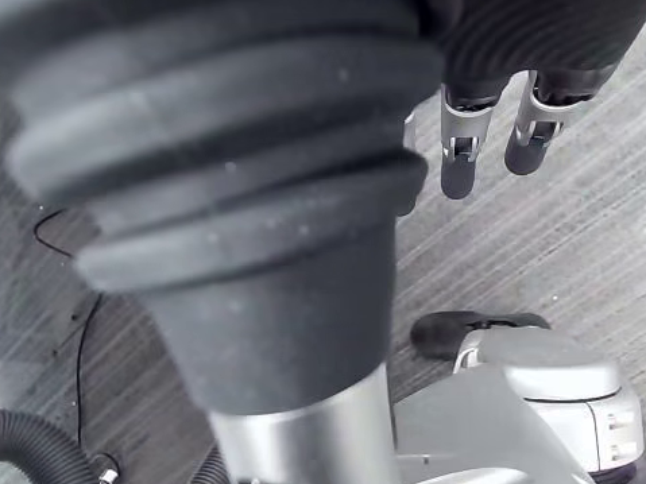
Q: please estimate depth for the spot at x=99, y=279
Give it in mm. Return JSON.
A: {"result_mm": 77}
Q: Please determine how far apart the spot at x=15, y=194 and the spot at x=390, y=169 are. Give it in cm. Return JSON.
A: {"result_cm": 128}
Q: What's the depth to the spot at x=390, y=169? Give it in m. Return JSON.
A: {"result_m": 0.06}
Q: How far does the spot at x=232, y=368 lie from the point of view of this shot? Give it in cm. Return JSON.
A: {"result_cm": 7}
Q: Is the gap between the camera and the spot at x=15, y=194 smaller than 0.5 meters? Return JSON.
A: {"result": false}
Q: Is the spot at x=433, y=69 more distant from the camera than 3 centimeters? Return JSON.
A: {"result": true}
